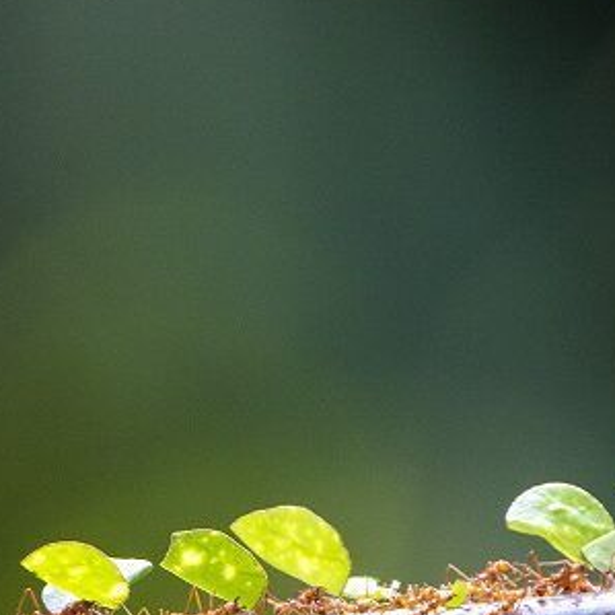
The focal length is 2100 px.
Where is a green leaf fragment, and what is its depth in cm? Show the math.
Position in the image: (297, 544)
Edges: (239, 517), (348, 572)
Apparent span = sqrt((348 - 239)^2 + (572 - 517)^2) = 122 px
Actual span ≈ 1.5 cm
Depth = focal length * actual span / apparent span = 2100 * 1.5 / 122 = 25.8 cm
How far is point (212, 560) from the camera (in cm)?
25.7
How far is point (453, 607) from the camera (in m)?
0.247
